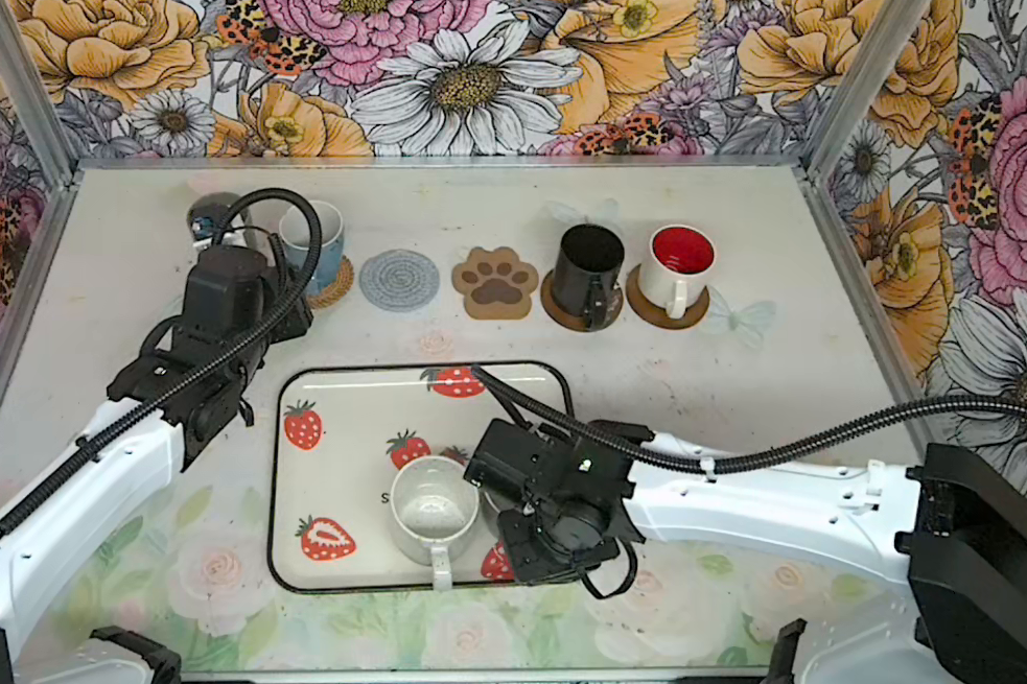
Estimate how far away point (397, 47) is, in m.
1.125
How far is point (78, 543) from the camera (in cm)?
49.1
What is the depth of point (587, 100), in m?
1.199
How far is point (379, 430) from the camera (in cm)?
95.5
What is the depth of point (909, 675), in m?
0.538
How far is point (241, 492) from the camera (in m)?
0.901
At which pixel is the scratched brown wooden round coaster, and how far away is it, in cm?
(549, 287), 107.5 cm
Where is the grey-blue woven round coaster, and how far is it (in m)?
(394, 280), 1.094 m
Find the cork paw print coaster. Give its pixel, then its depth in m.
(494, 284), 1.098 m
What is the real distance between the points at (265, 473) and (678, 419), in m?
0.500
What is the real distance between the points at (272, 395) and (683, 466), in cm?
55.6
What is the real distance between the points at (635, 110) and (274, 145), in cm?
57.0
